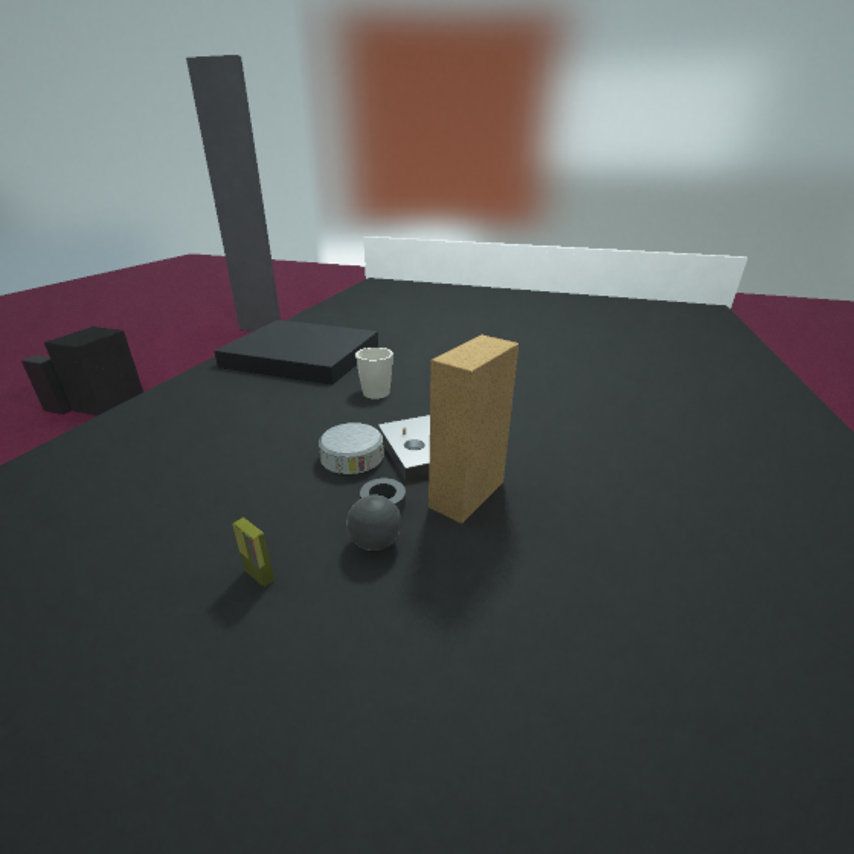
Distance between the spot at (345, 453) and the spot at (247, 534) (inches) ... 7.4
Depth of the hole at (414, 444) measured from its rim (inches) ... 0.5
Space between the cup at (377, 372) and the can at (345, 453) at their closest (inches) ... 5.5
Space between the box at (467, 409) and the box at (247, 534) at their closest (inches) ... 7.3
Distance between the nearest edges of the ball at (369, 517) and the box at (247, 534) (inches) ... 3.1
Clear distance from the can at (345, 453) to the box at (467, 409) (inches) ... 4.0
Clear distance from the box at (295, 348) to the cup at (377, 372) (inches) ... 2.4
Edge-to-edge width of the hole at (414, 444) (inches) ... 1.2
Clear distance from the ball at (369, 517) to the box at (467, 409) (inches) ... 2.1
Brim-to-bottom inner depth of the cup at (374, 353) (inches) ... 2.6
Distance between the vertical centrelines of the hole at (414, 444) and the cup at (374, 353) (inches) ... 8.6
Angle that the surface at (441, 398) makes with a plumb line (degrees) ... 0
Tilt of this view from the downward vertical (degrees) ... 60
